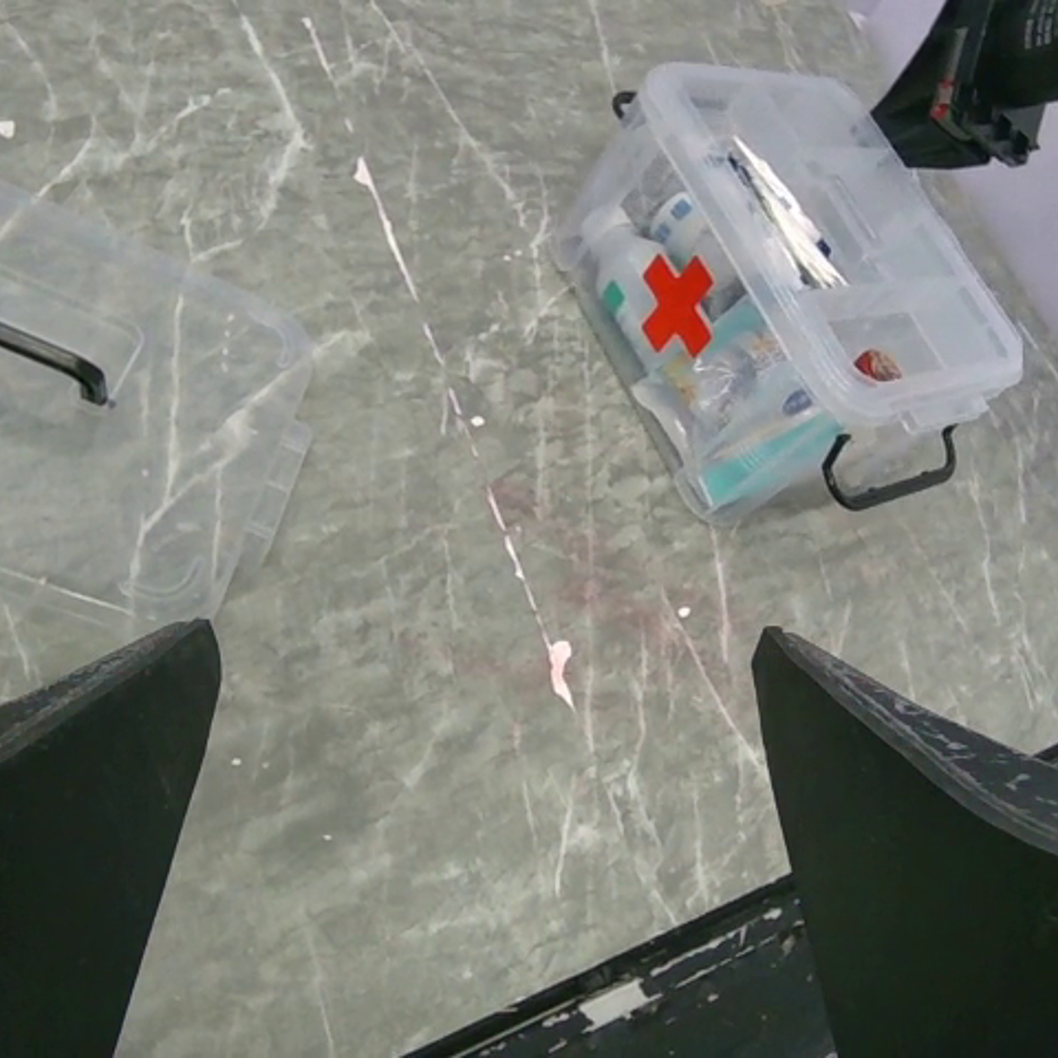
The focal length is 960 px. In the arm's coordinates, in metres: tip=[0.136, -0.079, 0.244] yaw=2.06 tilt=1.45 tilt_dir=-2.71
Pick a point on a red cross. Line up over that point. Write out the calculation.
Red cross: at (675, 303)
Where the gripper would land: (199, 901)
Error right in the image ≈ 0.174 m
Error up in the image ≈ 0.304 m
Image right, in the arm's axes = (cos(yaw), sin(yaw)) = (cos(2.06), sin(2.06)) = (-0.470, 0.883)
Image up, in the arm's axes = (-sin(yaw), cos(yaw)) = (-0.883, -0.470)
Move = error right · image right + error up · image up = 0.174 · (-0.470, 0.883) + 0.304 · (-0.883, -0.470) = (-0.350, 0.011) m
Goal = tip + move = (0.136, -0.079) + (-0.350, 0.011) = (-0.214, -0.068) m
Distance to move = √((-0.350)² + 0.011²) = 0.350 m
Lined up before the move (within 0.02 m)? 0.350 ≥ 0.02, so no
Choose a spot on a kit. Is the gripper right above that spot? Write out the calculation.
Kit: at (825, 287)
Where the gripper would land: (199, 901)
Error right in the image ≈ 0.216 m
Error up in the image ≈ 0.279 m
Image right, in the arm's axes = (cos(yaw), sin(yaw)) = (cos(2.06), sin(2.06)) = (-0.470, 0.883)
Image up, in the arm's axes = (-sin(yaw), cos(yaw)) = (-0.883, -0.470)
Move = error right · image right + error up · image up = 0.216 · (-0.470, 0.883) + 0.279 · (-0.883, -0.470) = (-0.348, 0.060) m
Goal = tip + move = (0.136, -0.079) + (-0.348, 0.060) = (-0.212, -0.019) m
Distance to move = √((-0.348)² + 0.060²) = 0.353 m
Lined up (within 0.02 m)? 0.353 ≥ 0.02, so no
